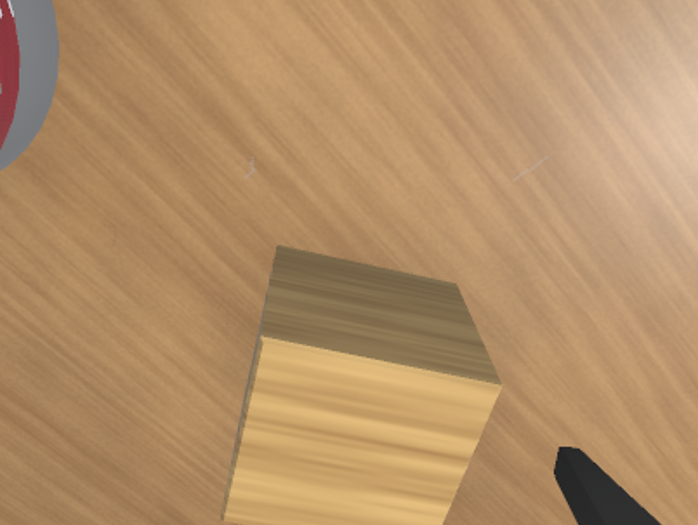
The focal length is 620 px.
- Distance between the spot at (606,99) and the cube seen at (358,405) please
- 68 millimeters or so.
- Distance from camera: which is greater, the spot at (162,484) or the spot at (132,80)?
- That's the spot at (162,484).
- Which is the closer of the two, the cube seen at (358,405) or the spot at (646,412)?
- Looks like the cube seen at (358,405).
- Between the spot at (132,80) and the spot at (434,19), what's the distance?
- ~51 millimeters
